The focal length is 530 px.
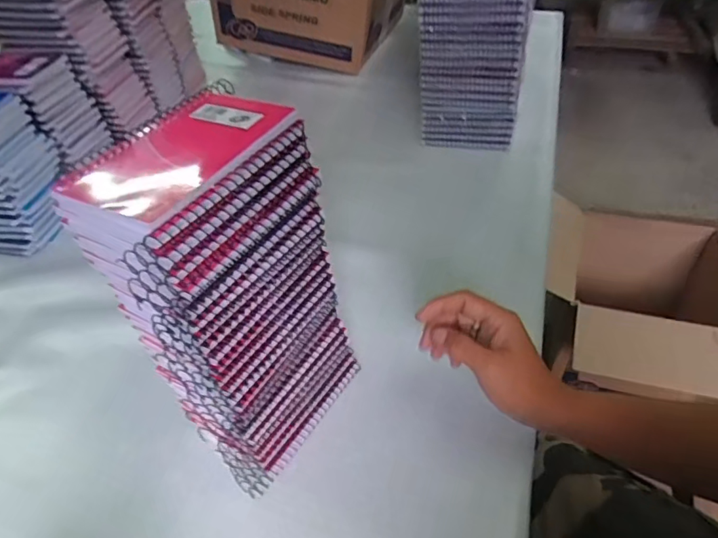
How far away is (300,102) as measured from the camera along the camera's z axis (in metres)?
0.99

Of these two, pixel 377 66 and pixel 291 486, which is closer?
pixel 291 486

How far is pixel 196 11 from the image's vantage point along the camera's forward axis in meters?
1.26

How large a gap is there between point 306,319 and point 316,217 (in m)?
0.09

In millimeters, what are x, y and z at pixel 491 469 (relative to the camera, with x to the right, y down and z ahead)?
(110, 167, 430)

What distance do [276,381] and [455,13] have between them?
515mm

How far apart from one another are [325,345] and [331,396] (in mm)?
56

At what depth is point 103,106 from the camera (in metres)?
0.76

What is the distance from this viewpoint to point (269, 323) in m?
0.38

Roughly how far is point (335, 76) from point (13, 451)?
0.76 metres

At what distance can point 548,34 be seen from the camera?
3.594ft

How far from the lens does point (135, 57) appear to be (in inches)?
31.51

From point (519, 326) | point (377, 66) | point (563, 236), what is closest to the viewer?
point (519, 326)

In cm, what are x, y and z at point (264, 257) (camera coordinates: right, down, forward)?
(-6.2, -0.8, 34.6)

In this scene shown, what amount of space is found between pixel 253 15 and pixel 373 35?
22.0 centimetres

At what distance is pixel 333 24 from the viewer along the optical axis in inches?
36.20

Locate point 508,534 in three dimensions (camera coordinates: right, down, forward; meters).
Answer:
(0.116, 0.207, 0.400)

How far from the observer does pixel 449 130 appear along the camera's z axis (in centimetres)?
76.6

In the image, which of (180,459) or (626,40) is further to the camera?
(626,40)

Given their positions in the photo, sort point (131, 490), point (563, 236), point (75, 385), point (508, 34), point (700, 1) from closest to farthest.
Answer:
1. point (131, 490)
2. point (75, 385)
3. point (508, 34)
4. point (563, 236)
5. point (700, 1)

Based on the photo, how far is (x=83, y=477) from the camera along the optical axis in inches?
17.59

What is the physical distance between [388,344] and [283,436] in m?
0.14

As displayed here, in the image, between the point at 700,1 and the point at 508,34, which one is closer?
the point at 508,34
